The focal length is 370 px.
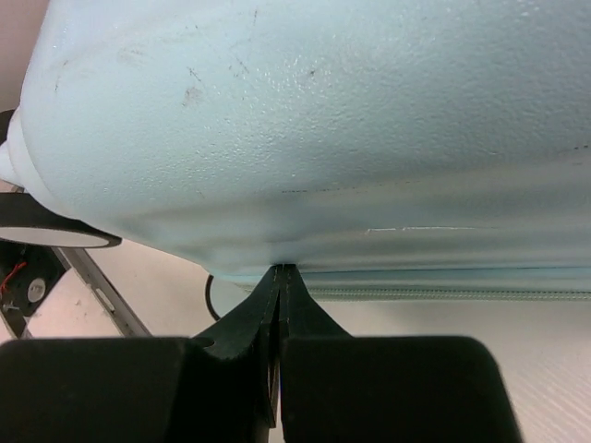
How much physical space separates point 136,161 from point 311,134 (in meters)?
0.049

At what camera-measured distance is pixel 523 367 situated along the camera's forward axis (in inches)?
8.87

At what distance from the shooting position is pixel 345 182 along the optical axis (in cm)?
8.3

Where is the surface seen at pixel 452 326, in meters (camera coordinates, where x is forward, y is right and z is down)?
(0.248, 0.107, 0.075)

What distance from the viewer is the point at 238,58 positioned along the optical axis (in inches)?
2.78

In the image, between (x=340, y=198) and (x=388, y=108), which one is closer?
(x=388, y=108)

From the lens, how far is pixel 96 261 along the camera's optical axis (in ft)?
1.361

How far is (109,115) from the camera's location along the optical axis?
8.9 centimetres

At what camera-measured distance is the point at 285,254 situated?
0.461 feet

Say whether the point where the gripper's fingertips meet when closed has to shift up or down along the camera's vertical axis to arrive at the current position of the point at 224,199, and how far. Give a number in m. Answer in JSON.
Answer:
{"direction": "up", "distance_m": 0.024}

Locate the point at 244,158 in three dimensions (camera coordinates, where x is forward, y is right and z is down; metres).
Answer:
(0.082, -0.012, -0.014)

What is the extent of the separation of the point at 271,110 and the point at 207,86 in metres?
0.015

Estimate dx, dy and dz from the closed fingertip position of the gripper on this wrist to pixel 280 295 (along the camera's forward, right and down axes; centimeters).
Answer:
(-4.3, 0.1, 0.3)

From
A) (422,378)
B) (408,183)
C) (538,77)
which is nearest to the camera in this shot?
(422,378)

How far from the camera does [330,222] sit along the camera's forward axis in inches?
4.19

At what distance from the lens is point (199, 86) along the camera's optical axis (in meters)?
0.076

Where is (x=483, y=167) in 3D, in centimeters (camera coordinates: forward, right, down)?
(7.3, 3.8, -1.0)

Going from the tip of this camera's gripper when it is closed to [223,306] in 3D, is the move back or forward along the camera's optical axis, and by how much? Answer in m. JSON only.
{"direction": "forward", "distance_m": 0.179}

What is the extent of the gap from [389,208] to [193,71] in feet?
0.184

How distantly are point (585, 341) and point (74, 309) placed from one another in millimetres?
464

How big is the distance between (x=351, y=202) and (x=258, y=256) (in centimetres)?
6.4

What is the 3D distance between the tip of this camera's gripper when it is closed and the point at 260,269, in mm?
21

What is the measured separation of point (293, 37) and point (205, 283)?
30.5 centimetres

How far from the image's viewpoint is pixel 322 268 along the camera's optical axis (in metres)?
0.155

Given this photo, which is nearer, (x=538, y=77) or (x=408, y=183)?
(x=538, y=77)

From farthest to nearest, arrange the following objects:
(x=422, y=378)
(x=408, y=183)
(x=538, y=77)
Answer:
(x=408, y=183), (x=538, y=77), (x=422, y=378)
